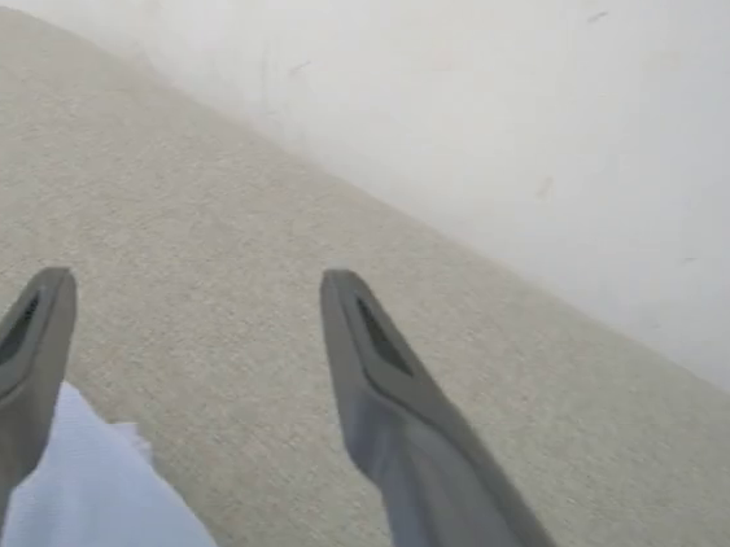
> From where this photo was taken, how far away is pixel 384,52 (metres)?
0.527
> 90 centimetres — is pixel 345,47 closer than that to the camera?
Yes.
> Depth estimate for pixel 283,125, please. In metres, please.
0.621
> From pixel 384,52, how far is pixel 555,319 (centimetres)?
25.9
